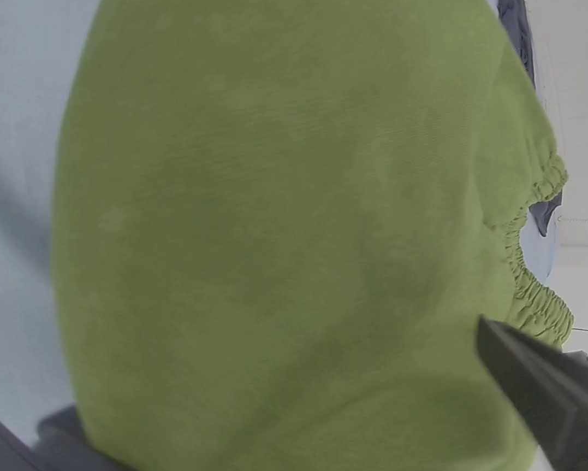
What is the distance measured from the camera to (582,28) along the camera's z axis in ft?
1.198

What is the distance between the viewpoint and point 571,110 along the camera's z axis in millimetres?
468

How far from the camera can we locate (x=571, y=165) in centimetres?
50.5

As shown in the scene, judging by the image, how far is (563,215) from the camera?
0.552 metres
